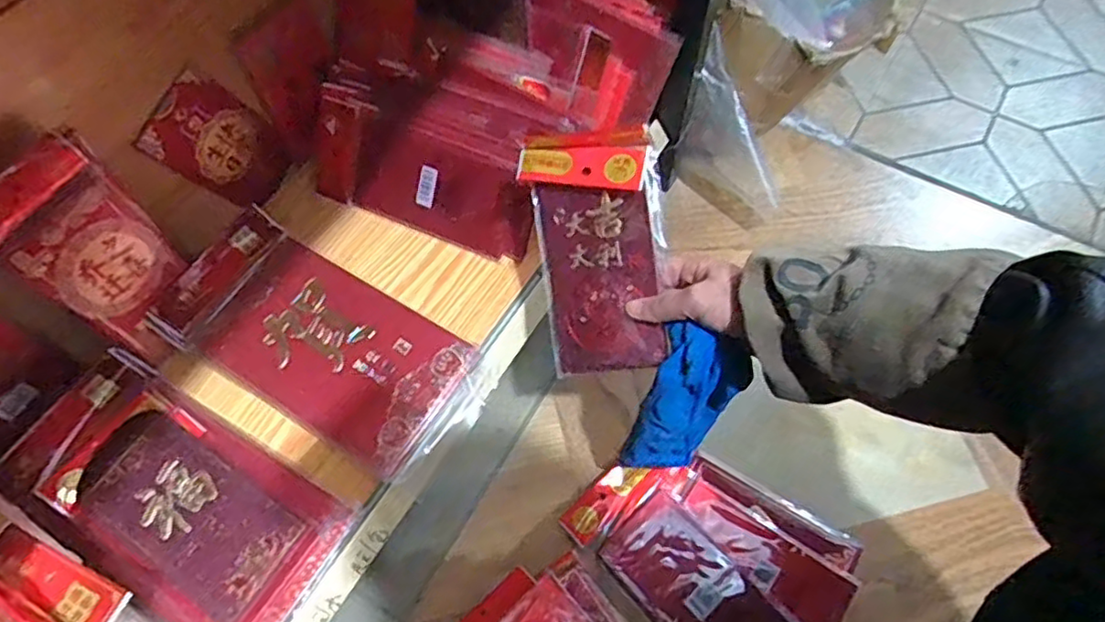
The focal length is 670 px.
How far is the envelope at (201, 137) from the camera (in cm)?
63.0
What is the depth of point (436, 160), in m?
0.643
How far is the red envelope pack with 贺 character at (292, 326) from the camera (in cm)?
58.4
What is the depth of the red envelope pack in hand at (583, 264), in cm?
53.3
